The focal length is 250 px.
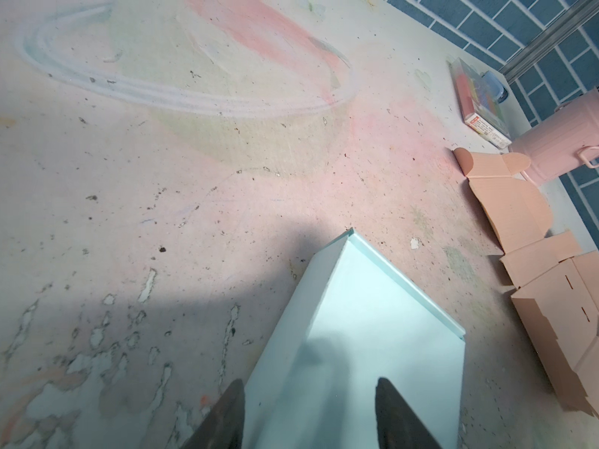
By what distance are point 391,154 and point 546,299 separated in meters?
0.27

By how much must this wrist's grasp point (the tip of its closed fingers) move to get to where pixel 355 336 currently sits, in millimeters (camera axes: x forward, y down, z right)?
(27, -8, 24)

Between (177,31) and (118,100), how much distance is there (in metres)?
0.08

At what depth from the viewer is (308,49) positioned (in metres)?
0.28

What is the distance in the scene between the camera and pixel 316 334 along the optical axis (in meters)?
0.11

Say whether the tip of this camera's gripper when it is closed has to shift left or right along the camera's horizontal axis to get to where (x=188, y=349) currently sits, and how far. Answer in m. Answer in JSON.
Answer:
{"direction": "left", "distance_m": 0.059}

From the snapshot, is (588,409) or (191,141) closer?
(191,141)

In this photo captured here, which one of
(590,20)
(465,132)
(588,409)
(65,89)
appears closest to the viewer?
(65,89)

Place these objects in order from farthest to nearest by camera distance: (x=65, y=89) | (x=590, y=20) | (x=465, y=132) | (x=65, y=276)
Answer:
(x=590, y=20), (x=465, y=132), (x=65, y=89), (x=65, y=276)

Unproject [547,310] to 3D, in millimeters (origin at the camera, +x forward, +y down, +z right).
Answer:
(292, 100, 309)

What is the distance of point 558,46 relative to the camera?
60.7 centimetres

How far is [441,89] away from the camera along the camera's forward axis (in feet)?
1.35

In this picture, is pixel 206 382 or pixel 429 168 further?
pixel 429 168

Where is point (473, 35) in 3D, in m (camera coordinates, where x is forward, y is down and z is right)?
(0.584, -0.393, 0.394)

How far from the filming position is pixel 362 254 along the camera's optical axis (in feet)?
0.46

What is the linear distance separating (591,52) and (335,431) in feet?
2.91

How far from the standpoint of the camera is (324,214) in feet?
0.66

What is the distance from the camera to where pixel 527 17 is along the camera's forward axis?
573mm

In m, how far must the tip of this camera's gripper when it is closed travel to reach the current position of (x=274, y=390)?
0.02

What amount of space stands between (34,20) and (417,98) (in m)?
0.38

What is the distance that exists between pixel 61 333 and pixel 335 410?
0.12 m

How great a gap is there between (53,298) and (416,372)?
0.580ft

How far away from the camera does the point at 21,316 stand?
0.354 ft

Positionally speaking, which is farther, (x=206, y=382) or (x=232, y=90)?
(x=232, y=90)

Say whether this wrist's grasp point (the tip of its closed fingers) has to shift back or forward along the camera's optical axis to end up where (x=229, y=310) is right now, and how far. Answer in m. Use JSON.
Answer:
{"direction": "forward", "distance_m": 0.052}

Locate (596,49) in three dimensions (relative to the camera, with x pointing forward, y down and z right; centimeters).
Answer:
(55.0, -35.0, 64.2)

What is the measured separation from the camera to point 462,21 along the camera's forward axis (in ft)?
1.81
